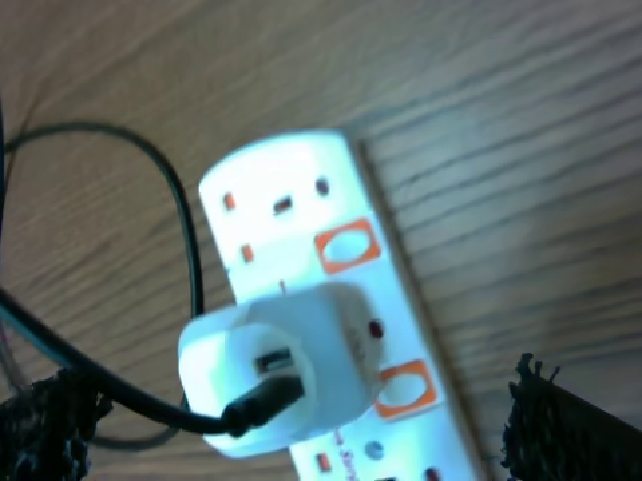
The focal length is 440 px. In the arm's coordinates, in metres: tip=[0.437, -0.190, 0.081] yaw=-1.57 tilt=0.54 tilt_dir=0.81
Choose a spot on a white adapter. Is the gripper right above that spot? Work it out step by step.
White adapter: at (297, 334)
Spot straight below the gripper: (358, 346)
Error right in the picture ~ -0.017 m
Error up in the picture ~ 0.004 m
Picture right, in the arm's axes = (cos(yaw), sin(yaw)) = (cos(-1.57), sin(-1.57)) = (0.001, -1.000)
Picture up, in the arm's axes = (-sin(yaw), cos(yaw)) = (1.000, 0.001)
Move = error right * picture right + error up * picture up = -0.017 * (0.001, -1.000) + 0.004 * (1.000, 0.001) = (0.004, 0.017) m
Target = tip + move = (0.437, -0.190) + (0.004, 0.017) = (0.441, -0.173) m
Distance to move = sqrt(0.004**2 + 0.017**2) = 0.017 m
Lined up (within 0.02 m)? 0.017 < 0.02, so yes
